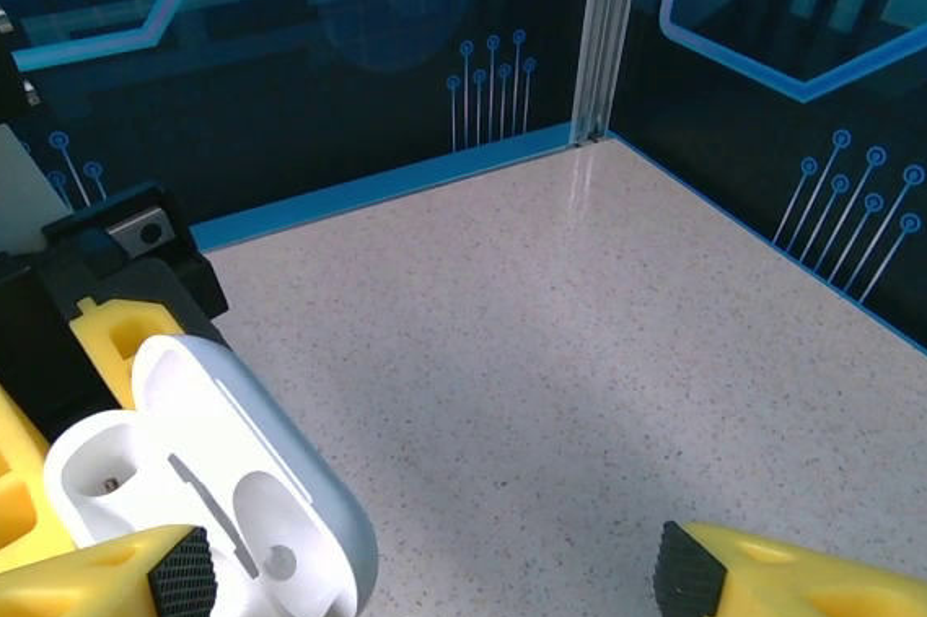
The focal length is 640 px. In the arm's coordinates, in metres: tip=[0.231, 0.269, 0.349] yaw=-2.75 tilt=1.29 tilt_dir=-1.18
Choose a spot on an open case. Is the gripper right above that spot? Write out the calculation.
Open case: pixel (279, 484)
Where the gripper would land: below the image
Offset right in the image: about -0.025 m
Offset up in the image: about 0.011 m
Image right, in the arm's axes = (cos(yaw), sin(yaw)) = (cos(-2.75), sin(-2.75)) = (-0.924, -0.382)
Image up, in the arm's axes = (-sin(yaw), cos(yaw)) = (0.382, -0.924)
Move = offset right * image right + offset up * image up = -0.025 * (-0.924, -0.382) + 0.011 * (0.382, -0.924) = (0.027, -0.001) m
New position = tip + move = (0.231, 0.269) + (0.027, -0.001) = (0.258, 0.268) m
Distance to move = sqrt(0.027^2 + (-0.001)^2) = 0.027 m
Lined up (within 0.02 m)? 0.027 >= 0.02, so no
